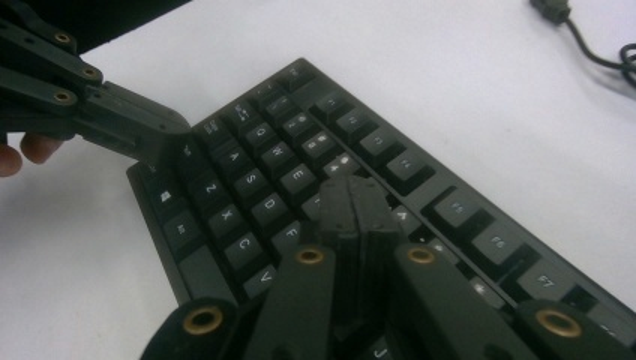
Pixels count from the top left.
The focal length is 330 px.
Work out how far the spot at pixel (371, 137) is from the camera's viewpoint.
about 15.8 centimeters

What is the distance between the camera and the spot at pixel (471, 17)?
about 23.0 centimeters

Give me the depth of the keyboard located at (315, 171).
about 15.7 centimeters

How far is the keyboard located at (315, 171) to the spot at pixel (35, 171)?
about 20.1 centimeters

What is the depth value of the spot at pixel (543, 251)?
about 11.7 centimeters

